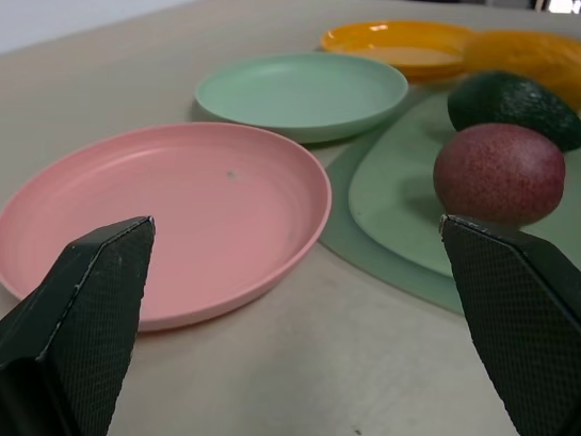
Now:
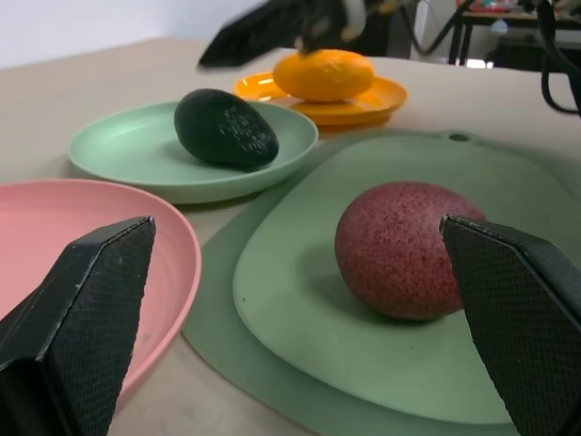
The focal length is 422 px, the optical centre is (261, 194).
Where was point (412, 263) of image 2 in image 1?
[498, 184]
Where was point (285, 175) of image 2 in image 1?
[381, 119]
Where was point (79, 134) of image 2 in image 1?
[201, 85]
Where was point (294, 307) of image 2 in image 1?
[399, 219]
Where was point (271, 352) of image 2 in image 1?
[384, 248]
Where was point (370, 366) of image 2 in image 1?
hidden
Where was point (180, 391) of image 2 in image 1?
[322, 270]
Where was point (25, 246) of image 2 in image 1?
[183, 173]
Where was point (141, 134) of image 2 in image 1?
[247, 84]
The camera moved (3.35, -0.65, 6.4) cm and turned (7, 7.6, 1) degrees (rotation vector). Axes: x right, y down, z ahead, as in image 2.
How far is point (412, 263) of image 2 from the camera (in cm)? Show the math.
Same point in image 1: (498, 184)
Lens distortion: small
Corrected for the turn = (498, 184) rotated by (-7, -7.6, -1) degrees = (430, 231)
Parallax in y = 231 − 263 = -32 px
Pixels from centre = 231 − 194 = 37 px
Depth = (focal length × move down − pixels from centre × move ahead) / parallax = (422 × (-0.65) − 37 × 6.4) / (-32) = (-274.3 − 236.8) / (-32) = -511.1 / (-32) = 16.0 cm
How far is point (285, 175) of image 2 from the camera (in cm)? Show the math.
Same point in image 1: (381, 119)
Lens distortion: small
Corrected for the turn = (381, 119) rotated by (-7, -7.6, -1) degrees = (320, 171)
Parallax in x = 320 − 285 = 35 px
Pixels from centre = 320 − 261 = 59 px
Depth = (focal length × move right − pixels from centre × move ahead) / parallax = (422 × 3.35 − 59 × 6.4) / 35 = (1413.7 − 377.6) / 35 = 1036.1 / 35 = 29.6 cm
